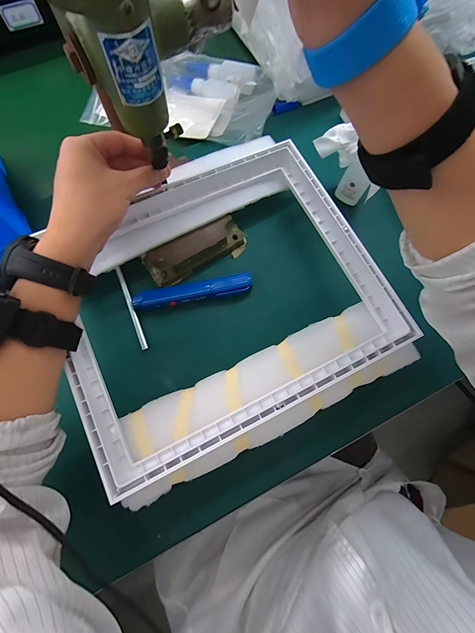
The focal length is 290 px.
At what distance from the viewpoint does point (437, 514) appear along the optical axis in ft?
1.511

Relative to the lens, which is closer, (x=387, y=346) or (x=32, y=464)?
(x=32, y=464)

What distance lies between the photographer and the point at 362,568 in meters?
0.257

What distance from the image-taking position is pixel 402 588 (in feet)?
0.715

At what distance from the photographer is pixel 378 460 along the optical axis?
0.518 metres

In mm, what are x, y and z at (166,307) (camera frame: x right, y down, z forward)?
(-86, -11, 355)

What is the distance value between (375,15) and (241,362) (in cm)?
25.9

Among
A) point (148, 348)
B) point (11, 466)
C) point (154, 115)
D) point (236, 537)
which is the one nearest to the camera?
point (11, 466)

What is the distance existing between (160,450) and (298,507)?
0.271 metres

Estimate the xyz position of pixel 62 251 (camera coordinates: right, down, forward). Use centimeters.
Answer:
(-13.8, -5.1, 23.1)

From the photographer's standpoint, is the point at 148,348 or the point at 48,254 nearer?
the point at 48,254

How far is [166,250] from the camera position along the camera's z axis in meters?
0.346

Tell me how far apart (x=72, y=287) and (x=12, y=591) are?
0.193m

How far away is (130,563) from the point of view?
26.2 cm

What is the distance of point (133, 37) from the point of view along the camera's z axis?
7.06 inches

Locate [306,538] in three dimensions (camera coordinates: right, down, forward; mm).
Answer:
(89, 287, 378)

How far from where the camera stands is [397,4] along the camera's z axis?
0.128 m

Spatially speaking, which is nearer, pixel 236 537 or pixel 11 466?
pixel 11 466

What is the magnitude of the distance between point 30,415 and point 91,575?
0.143 m

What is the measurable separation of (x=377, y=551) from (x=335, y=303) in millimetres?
241

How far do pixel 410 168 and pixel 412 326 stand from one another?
0.171 m

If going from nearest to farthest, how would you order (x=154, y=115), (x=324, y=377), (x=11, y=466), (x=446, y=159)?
(x=446, y=159)
(x=11, y=466)
(x=154, y=115)
(x=324, y=377)

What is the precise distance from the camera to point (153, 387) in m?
0.325
